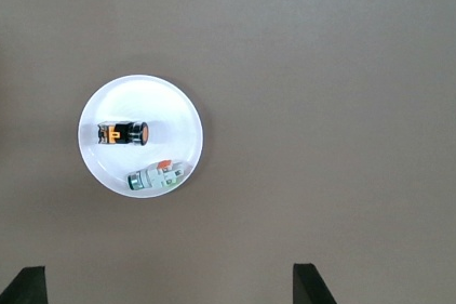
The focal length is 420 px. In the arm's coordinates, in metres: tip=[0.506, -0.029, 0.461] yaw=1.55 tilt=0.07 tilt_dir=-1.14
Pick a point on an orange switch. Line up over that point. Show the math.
Orange switch: at (121, 132)
Spot straight below the gripper: (206, 114)
Error right in the picture ≈ -0.119 m
Error up in the picture ≈ -0.019 m
Picture right, in the arm's axes = (cos(yaw), sin(yaw)) = (cos(1.55), sin(1.55)) = (0.021, 1.000)
Picture up, in the arm's axes = (-sin(yaw), cos(yaw)) = (-1.000, 0.021)
Move = error right * picture right + error up * picture up = -0.119 * (0.021, 1.000) + (-0.019) * (-1.000, 0.021) = (0.017, -0.119) m
New position = tip + move = (0.506, -0.029) + (0.017, -0.119) = (0.523, -0.148) m
Distance to move = sqrt(0.017^2 + (-0.119)^2) = 0.120 m
Lined up to begin with (within 0.02 m)? 0.120 >= 0.02, so no
